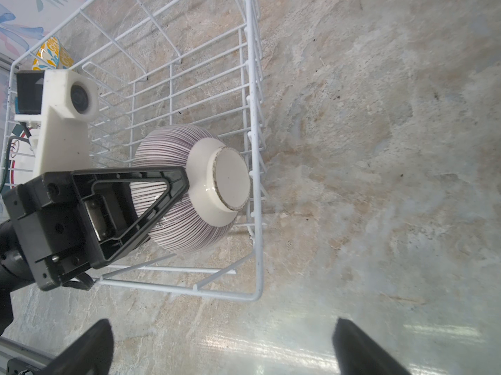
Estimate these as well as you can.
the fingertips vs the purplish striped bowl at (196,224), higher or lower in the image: Lower.
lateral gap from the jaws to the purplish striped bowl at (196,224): 1.9cm to the left.
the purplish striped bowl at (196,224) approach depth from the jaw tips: 9.2cm.
